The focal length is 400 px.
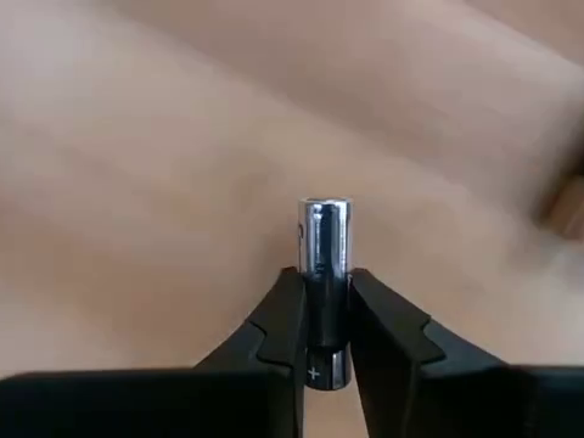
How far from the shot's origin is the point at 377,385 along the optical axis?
76 millimetres

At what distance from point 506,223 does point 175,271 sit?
119mm

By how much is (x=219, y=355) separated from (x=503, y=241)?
113 millimetres

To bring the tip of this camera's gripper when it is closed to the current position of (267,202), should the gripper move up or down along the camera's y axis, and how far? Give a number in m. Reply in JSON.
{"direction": "up", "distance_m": 0.025}

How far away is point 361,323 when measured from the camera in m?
0.09

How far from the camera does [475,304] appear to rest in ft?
0.47

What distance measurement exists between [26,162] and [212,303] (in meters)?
0.09

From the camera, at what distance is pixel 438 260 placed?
0.14m

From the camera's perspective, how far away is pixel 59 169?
14.4cm

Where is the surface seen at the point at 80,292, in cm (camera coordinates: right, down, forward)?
(-8.1, 2.8, 15.2)

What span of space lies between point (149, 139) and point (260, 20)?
0.06 meters

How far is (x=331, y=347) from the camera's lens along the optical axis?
9.8 centimetres

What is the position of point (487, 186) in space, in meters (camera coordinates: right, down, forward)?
(0.066, -0.011, 0.134)

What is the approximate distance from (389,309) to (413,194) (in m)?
0.07

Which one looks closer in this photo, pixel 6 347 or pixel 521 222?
pixel 521 222

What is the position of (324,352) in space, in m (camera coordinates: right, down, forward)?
(0.008, 0.033, 0.098)

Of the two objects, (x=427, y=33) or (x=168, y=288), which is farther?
(x=168, y=288)

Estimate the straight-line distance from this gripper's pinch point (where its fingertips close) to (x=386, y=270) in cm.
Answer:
4.0

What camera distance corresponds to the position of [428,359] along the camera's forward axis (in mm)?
60

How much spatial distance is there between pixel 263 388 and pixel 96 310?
0.453 ft

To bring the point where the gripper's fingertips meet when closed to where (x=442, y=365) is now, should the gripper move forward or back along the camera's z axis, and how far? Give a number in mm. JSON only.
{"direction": "back", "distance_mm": 51}

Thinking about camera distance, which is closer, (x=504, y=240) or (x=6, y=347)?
(x=504, y=240)

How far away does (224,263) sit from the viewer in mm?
146

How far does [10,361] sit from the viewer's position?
6.30 inches

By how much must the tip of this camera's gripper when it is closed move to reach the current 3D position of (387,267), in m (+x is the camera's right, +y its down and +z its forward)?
(0.023, -0.002, 0.033)
